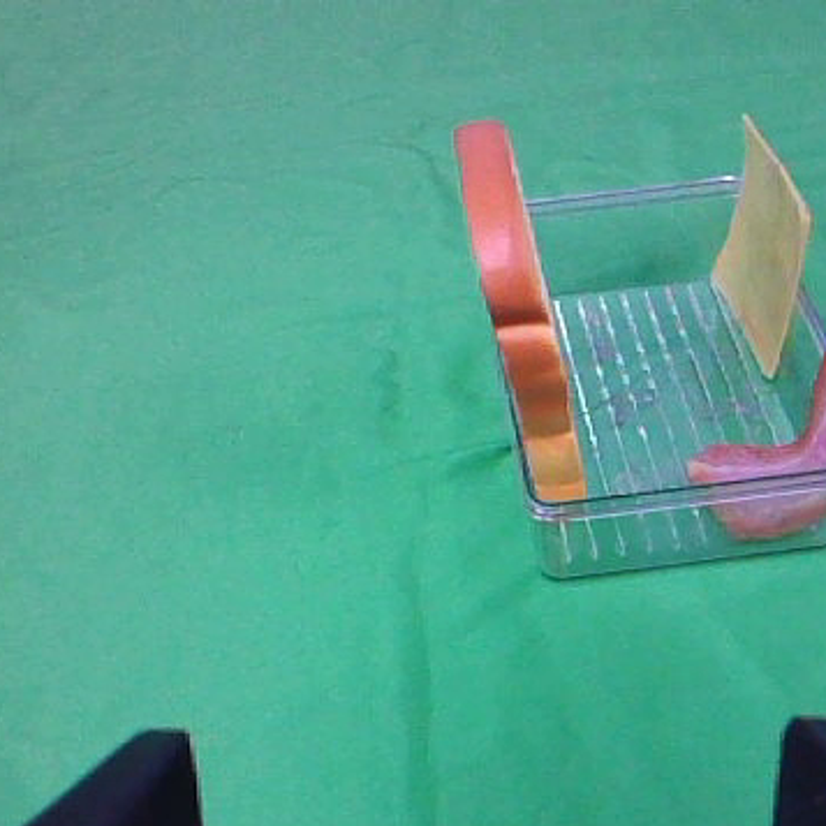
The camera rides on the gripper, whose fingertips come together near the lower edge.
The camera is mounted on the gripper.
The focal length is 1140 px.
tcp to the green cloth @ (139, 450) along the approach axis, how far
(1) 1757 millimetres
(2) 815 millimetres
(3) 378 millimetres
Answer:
3
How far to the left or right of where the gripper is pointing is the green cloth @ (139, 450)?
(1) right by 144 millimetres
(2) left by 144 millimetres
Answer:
2
